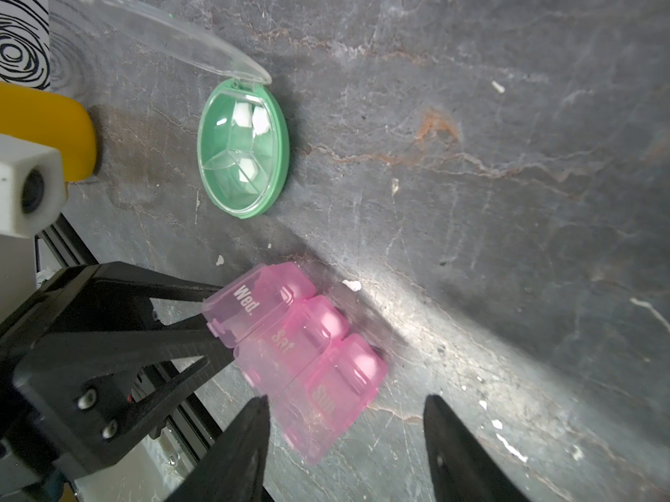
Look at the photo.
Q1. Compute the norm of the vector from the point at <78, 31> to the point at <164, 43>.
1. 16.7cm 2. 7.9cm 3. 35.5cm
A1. 1

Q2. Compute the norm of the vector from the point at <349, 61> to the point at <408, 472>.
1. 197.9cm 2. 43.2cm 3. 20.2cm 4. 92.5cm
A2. 3

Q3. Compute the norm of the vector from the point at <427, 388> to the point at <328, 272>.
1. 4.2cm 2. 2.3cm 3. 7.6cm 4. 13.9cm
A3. 3

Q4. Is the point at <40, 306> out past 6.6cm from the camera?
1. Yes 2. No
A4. 1

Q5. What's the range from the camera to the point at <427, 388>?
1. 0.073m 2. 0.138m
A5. 2

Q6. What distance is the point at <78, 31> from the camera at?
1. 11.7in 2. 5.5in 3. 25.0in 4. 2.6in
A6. 1

